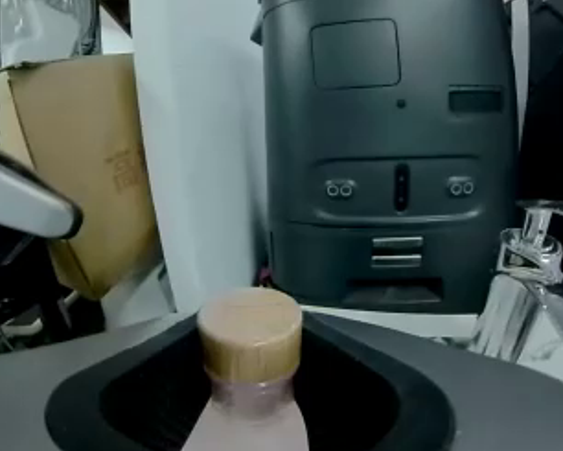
<question>Depth to the spot at (354, 214), please. Answer in a sentence.</question>
<answer>The camera is separated from the spot at (354, 214) by 54.7 cm.</answer>
<question>Depth to the spot at (57, 264), please. Answer in a sentence.</question>
<answer>The camera is separated from the spot at (57, 264) by 47.5 cm.</answer>
<question>Depth to the spot at (188, 275), please. Answer in a sentence.</question>
<answer>The camera is separated from the spot at (188, 275) by 62.7 cm.</answer>
<question>Depth to the spot at (166, 282), please. Answer in a sentence.</question>
<answer>The camera is separated from the spot at (166, 282) by 95.6 cm.</answer>
<question>Depth to the spot at (433, 288), please. Answer in a sentence.</question>
<answer>The camera is separated from the spot at (433, 288) by 57.5 cm.</answer>
<question>Depth to the spot at (122, 6), please. Answer in a sentence.</question>
<answer>The camera is separated from the spot at (122, 6) by 160.2 cm.</answer>
